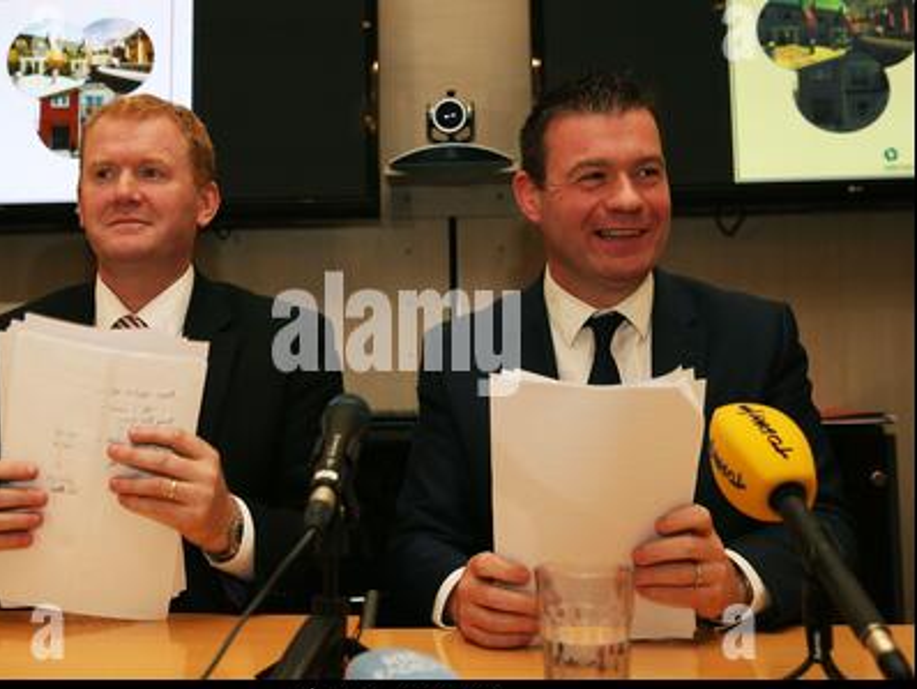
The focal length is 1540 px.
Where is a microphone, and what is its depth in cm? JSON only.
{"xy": [335, 457], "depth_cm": 130.5}
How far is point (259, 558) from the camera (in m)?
1.732
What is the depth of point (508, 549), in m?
1.529
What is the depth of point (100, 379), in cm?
151.0
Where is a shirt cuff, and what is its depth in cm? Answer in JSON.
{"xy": [245, 549], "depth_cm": 173.4}
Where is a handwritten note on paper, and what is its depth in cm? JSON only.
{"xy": [77, 466], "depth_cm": 153.8}
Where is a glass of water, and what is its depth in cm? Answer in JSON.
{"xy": [586, 621], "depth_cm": 136.2}
